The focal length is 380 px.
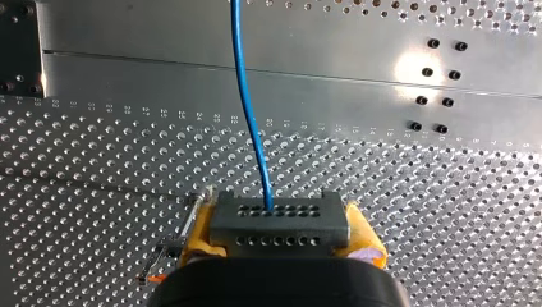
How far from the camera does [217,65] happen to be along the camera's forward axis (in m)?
0.419

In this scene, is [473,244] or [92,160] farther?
[473,244]

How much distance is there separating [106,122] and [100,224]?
5.14 inches

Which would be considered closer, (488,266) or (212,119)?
(212,119)

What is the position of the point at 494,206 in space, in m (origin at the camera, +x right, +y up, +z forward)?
(0.271, -0.052, 0.473)

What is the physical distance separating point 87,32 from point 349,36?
0.909 feet

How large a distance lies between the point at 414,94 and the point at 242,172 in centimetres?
21.5

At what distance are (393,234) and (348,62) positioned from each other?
22.1 cm

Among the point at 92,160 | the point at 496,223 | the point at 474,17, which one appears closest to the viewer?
the point at 474,17

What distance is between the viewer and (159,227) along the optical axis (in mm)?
479

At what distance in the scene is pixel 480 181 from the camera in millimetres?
463

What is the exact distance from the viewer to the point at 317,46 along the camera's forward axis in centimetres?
41.3

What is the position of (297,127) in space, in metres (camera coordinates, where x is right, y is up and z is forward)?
(0.028, 0.042, 0.441)

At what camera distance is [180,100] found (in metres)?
0.431

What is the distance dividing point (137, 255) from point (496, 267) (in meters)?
0.462

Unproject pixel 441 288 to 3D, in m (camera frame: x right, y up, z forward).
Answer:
(0.222, -0.163, 0.509)

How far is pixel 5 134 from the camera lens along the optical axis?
0.441 m

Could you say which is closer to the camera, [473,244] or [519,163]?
[519,163]

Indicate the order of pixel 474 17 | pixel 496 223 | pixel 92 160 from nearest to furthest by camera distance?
pixel 474 17, pixel 92 160, pixel 496 223

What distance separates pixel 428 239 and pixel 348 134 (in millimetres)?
174

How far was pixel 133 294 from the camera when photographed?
509mm

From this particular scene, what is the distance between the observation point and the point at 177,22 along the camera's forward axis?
0.406 metres

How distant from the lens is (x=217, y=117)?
0.437 meters
